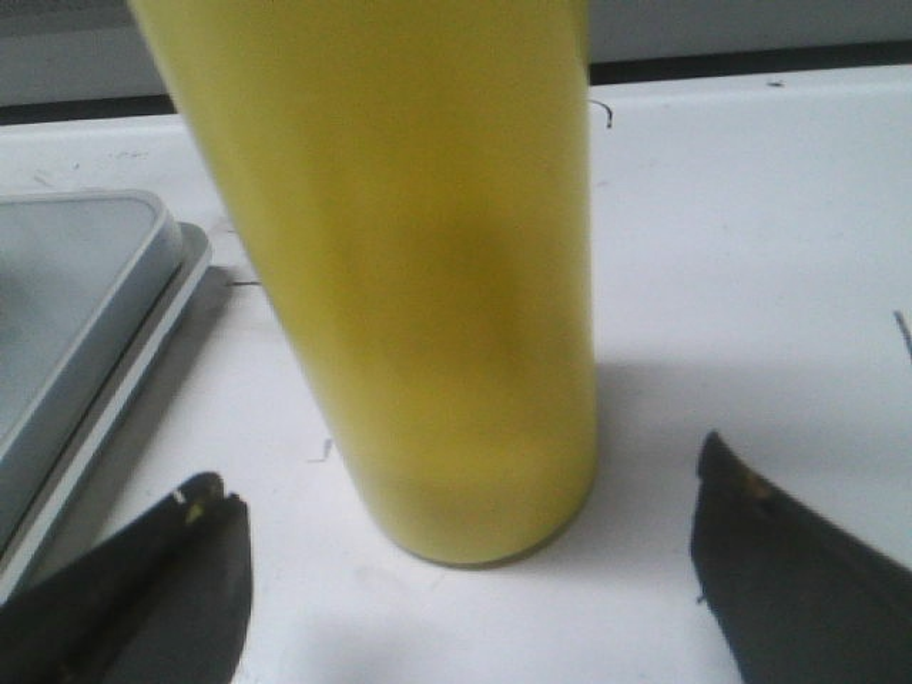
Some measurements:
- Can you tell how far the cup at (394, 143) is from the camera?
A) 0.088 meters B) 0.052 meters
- A
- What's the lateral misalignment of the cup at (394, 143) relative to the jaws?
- Left 0.010 meters
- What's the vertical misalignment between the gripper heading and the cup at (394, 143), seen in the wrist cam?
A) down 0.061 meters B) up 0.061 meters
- B
